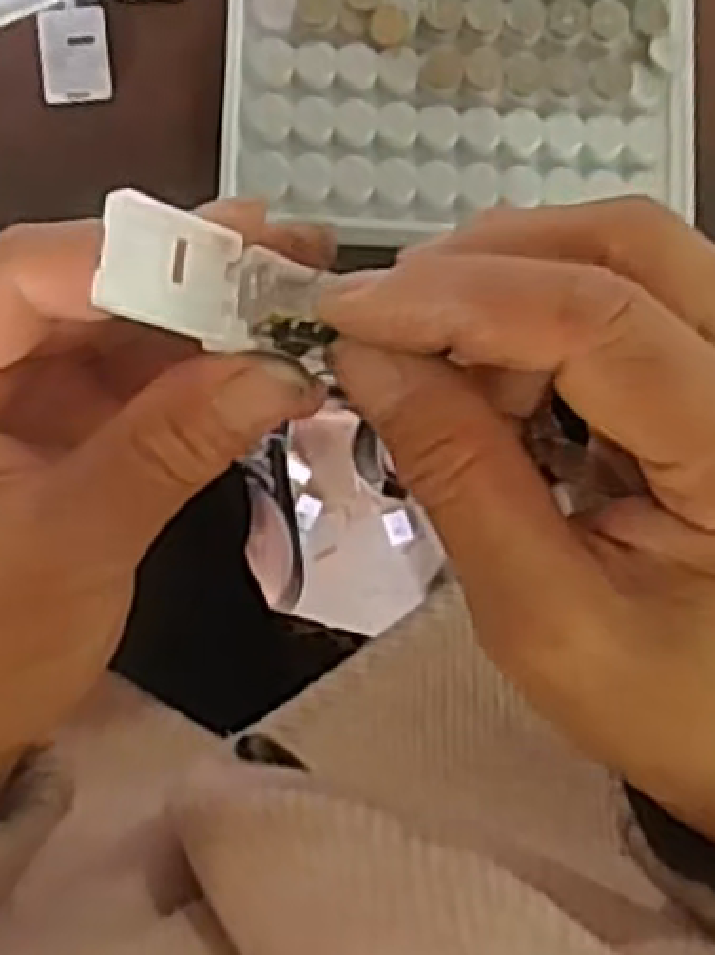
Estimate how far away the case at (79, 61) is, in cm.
37.3
